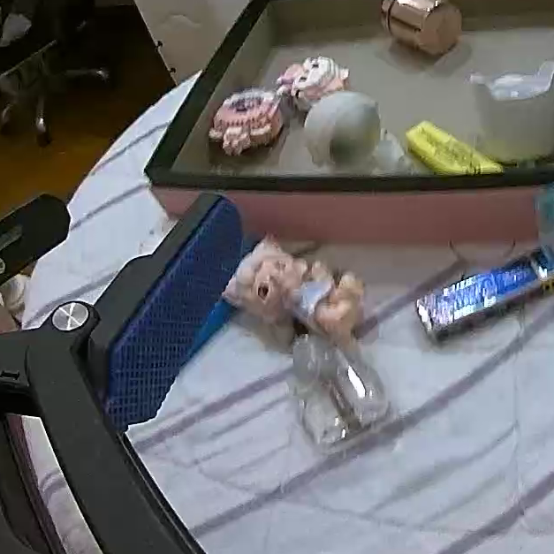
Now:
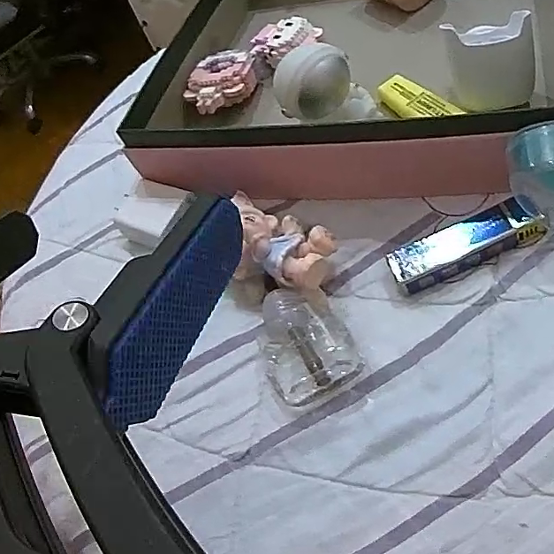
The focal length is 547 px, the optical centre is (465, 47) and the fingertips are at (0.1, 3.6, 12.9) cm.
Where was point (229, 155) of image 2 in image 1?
[257, 200]
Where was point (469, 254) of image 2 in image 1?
[497, 304]
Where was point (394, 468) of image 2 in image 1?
[421, 506]
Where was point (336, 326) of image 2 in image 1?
[365, 372]
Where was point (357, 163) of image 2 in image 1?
[386, 212]
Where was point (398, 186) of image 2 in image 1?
[427, 235]
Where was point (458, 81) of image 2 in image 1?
[486, 131]
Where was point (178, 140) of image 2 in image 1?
[206, 182]
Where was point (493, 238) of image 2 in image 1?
[520, 288]
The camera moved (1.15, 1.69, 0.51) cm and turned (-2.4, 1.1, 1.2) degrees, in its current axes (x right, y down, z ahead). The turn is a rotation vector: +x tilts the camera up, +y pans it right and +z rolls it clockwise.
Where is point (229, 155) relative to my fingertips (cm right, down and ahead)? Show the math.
In image 1: (257, 200)
Lens distortion: too large to triangulate
Depth by eye ≈ 28.4 cm
Right of the camera ≈ -13.3 cm
Down from the camera ≈ 6.1 cm
From the fingertips = (right, down, depth) − fingertips = (-13.3, 6.1, 28.4) − (0.1, 3.6, 12.9) = (-13.4, 2.5, 15.5) cm
If I closed now, would that point be between the fingertips? no
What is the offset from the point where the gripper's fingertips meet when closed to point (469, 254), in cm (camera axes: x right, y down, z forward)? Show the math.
In image 1: (497, 304)
Lens distortion: too large to triangulate
Depth by eye ≈ 25.2 cm
Right of the camera ≈ 0.2 cm
Down from the camera ≈ 10.1 cm
From the fingertips = (right, down, depth) − fingertips = (0.2, 10.1, 25.2) − (0.1, 3.6, 12.9) = (0.1, 6.5, 12.3) cm
If I closed now, would that point be between the fingertips? no
